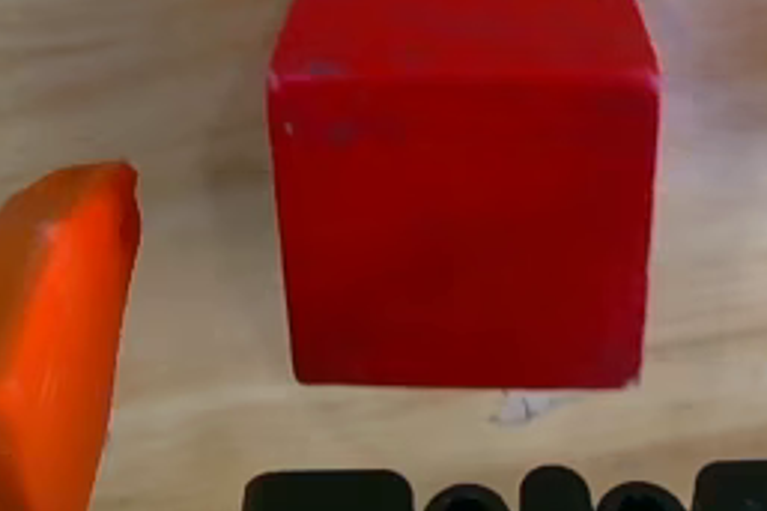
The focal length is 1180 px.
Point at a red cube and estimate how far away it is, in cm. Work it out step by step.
Location: (467, 159)
Opposite edges: (273, 168), (655, 168)
Apparent size = 655 - 273 = 382 px
True size ≈ 3.9 cm
Distance from the camera = focal length × true size / apparent size = 1180 × 3.9 / 382 = 12.0 cm
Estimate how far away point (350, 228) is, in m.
0.125
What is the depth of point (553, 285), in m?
0.127
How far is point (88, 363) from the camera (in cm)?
12.3
